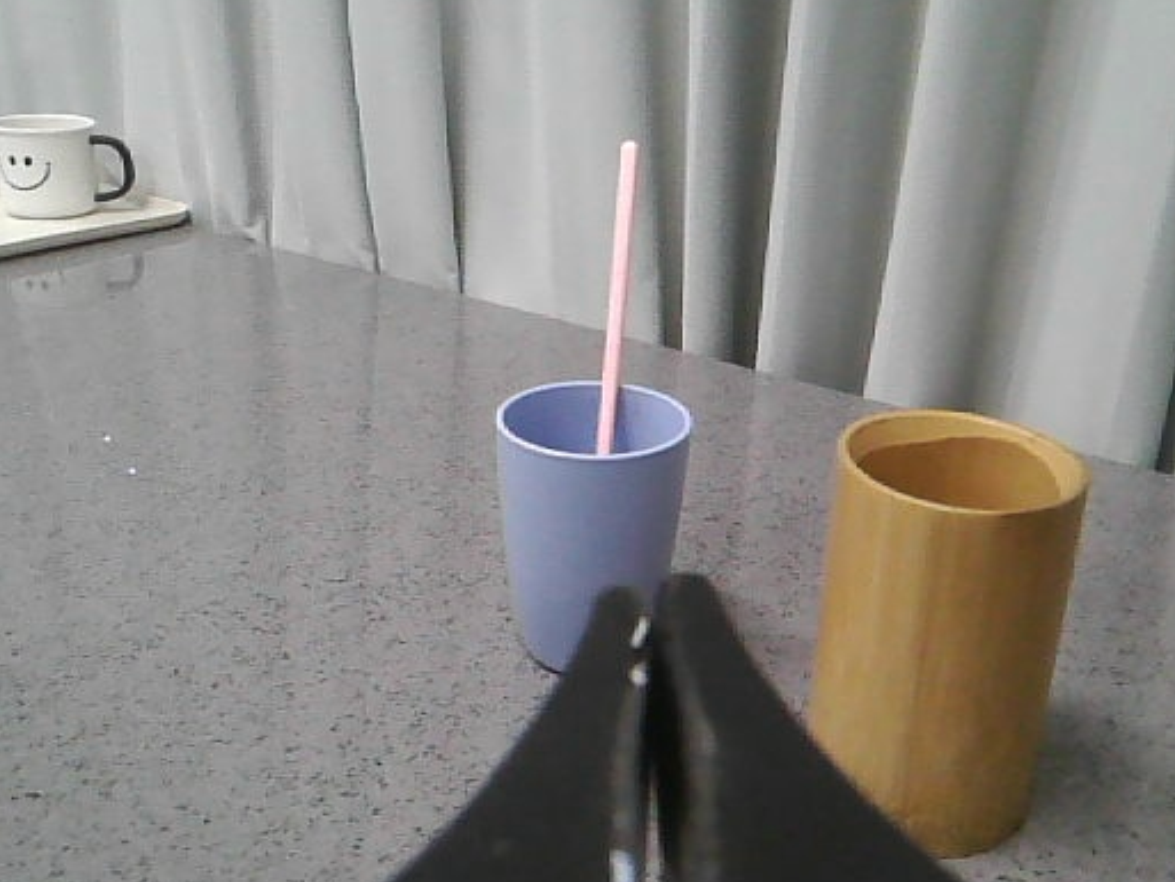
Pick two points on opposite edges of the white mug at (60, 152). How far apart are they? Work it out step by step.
Real span ≈ 9.9 cm
Opposite edges: (60, 115), (60, 216)
Span in pixels = 216 − 115 = 101 px
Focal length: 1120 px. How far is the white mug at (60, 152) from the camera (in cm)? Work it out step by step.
Distance = focal length × real span ÷ span in pixels = 1120 × 9.9 ÷ 101 = 109.8 cm
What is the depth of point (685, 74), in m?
0.81
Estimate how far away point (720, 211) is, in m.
0.81
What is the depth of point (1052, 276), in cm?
70.7
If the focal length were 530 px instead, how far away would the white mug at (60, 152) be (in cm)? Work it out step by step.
Distance = focal length × real span ÷ span in pixels = 530 × 9.9 ÷ 101 = 52.0 cm
